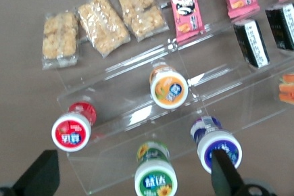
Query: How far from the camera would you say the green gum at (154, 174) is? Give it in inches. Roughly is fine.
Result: Roughly 13 in
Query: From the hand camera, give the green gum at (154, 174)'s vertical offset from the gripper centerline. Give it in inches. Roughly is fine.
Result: Down: 4 in
